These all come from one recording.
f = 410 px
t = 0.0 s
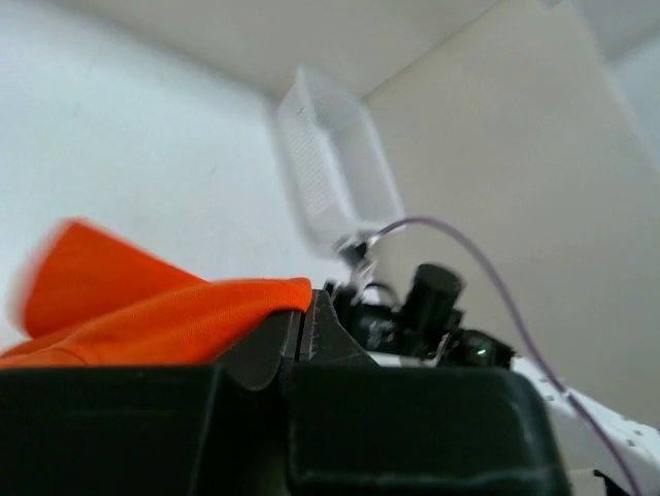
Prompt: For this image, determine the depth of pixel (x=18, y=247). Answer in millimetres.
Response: 393 mm.

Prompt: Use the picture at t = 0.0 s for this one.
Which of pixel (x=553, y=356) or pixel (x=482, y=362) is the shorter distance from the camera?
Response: Pixel (x=482, y=362).

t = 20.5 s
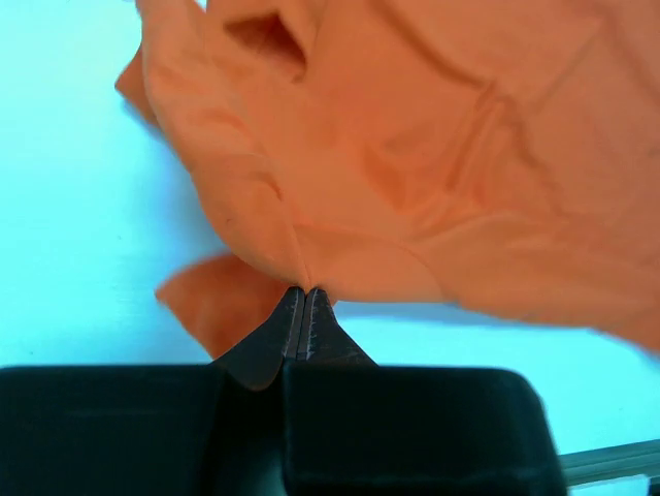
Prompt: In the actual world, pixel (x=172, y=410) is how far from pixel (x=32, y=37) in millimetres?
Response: 301 mm.

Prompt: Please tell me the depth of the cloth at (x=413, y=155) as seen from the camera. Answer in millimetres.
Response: 318 mm.

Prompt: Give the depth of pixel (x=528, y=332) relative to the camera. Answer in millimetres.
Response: 377 mm.

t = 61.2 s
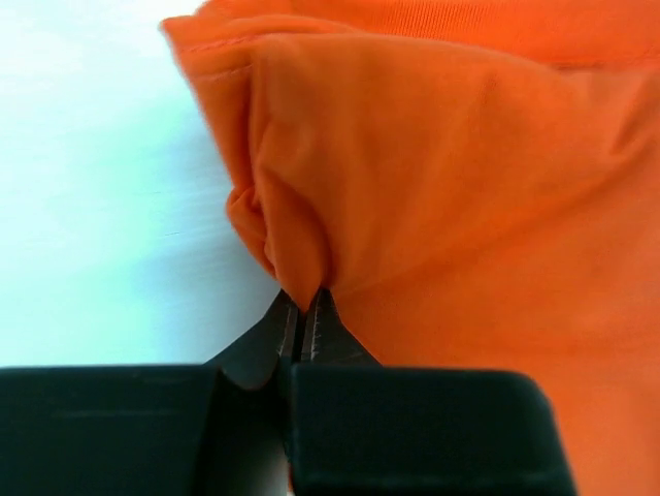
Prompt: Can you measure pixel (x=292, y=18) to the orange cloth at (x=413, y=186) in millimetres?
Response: 65 mm.

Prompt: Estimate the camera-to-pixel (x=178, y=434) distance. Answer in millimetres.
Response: 32 mm.

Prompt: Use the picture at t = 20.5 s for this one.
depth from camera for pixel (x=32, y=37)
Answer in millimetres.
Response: 242 mm.

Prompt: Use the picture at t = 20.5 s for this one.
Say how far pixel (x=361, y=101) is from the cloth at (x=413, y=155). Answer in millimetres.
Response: 59 mm.

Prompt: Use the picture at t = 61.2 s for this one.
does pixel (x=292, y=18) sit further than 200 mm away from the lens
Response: No.

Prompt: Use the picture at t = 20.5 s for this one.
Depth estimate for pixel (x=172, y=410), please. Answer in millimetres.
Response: 32 mm.

